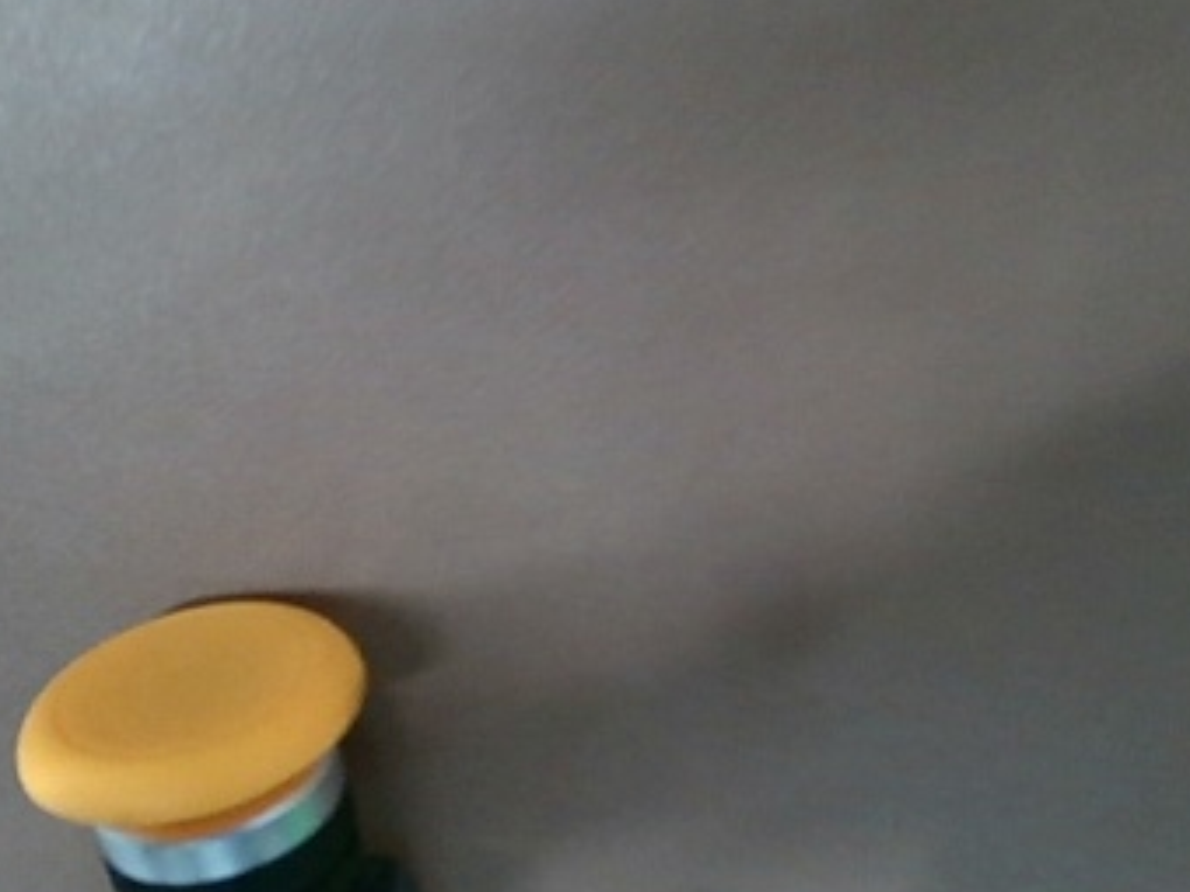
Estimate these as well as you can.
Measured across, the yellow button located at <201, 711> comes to 3.8 cm.
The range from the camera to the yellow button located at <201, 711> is 14.8 cm.
